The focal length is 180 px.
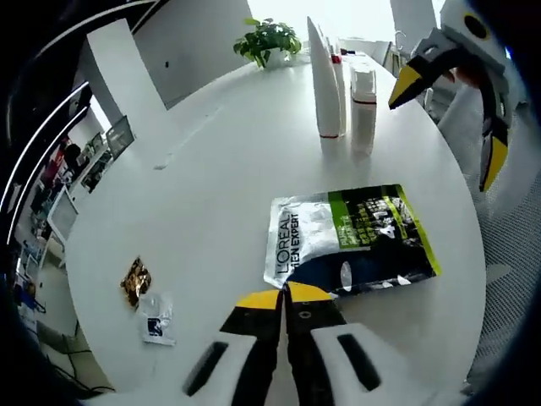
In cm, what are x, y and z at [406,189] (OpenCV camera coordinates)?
(16.0, -1.6, 17.2)

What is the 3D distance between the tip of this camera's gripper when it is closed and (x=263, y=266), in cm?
4.1

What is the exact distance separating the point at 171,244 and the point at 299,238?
16.8cm

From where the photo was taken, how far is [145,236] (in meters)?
0.227

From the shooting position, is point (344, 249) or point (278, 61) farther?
point (278, 61)

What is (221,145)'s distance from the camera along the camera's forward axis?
327mm

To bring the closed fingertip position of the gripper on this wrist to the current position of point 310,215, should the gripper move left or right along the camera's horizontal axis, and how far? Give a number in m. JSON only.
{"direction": "right", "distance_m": 0.040}

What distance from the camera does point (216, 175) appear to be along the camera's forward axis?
0.879 ft

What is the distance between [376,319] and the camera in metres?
0.107

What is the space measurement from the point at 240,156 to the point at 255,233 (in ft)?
0.491

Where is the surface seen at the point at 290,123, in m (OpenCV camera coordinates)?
(0.032, -0.150, 0.315)

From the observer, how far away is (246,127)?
1.141 feet

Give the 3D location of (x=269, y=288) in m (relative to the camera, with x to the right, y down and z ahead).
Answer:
(-0.004, 0.077, 0.149)

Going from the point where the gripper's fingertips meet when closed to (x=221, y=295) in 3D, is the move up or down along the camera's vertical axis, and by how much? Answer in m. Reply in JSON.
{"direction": "down", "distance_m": 0.040}

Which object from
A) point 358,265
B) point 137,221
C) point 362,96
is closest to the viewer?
point 358,265

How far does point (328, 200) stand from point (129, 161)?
0.681 meters

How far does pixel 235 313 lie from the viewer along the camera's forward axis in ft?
0.235

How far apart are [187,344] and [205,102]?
76.5cm

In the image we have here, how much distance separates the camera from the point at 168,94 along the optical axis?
8.266 ft

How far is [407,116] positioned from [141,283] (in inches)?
21.93

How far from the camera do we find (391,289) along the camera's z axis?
0.386 ft

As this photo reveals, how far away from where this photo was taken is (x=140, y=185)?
1.092 feet

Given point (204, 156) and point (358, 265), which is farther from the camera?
point (204, 156)

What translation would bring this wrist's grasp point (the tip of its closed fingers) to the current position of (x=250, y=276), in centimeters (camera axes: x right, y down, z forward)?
(-2.0, 2.0, 3.6)

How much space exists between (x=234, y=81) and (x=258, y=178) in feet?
2.762

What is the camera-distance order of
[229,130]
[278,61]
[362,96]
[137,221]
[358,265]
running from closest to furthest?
1. [358,265]
2. [362,96]
3. [137,221]
4. [229,130]
5. [278,61]

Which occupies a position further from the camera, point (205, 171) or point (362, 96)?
point (205, 171)
